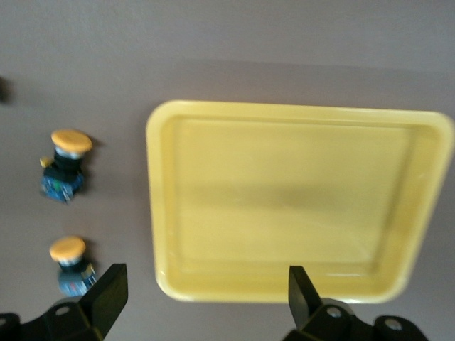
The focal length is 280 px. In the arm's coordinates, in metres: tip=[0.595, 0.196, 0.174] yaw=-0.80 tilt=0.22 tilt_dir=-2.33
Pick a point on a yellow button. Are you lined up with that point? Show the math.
Yellow button: pixel (73, 141)
Going straight down, the gripper lands at: (217, 173)
Offset right in the picture ~ -0.151 m
Offset up in the picture ~ 0.047 m
Picture right, in the arm's axes = (cos(yaw), sin(yaw)) = (cos(-0.80), sin(-0.80)) = (0.697, -0.717)
Picture up, in the arm's axes = (-sin(yaw), cos(yaw)) = (0.717, 0.697)
Move = offset right * picture right + offset up * picture up = -0.151 * (0.697, -0.717) + 0.047 * (0.717, 0.697) = (-0.072, 0.141) m
Target = tip + move = (0.595, 0.196) + (-0.072, 0.141) = (0.523, 0.337) m
Length of the move = sqrt((-0.072)**2 + 0.141**2) = 0.158 m
Lined up (within 0.02 m)? 0.158 >= 0.02, so no
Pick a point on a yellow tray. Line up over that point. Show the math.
Yellow tray: pixel (263, 188)
Going straight down, the gripper lands at: (217, 173)
Offset right in the picture ~ 0.056 m
Offset up in the picture ~ -0.021 m
Picture right, in the arm's axes = (cos(yaw), sin(yaw)) = (cos(-0.80), sin(-0.80)) = (0.697, -0.717)
Picture up, in the arm's axes = (-sin(yaw), cos(yaw)) = (0.717, 0.697)
Move = offset right * picture right + offset up * picture up = 0.056 * (0.697, -0.717) + (-0.021) * (0.717, 0.697) = (0.024, -0.055) m
Target = tip + move = (0.595, 0.196) + (0.024, -0.055) = (0.619, 0.141) m
Length of the move = sqrt(0.024**2 + (-0.055)**2) = 0.060 m
Lined up to begin with (within 0.02 m)? 0.060 >= 0.02, so no
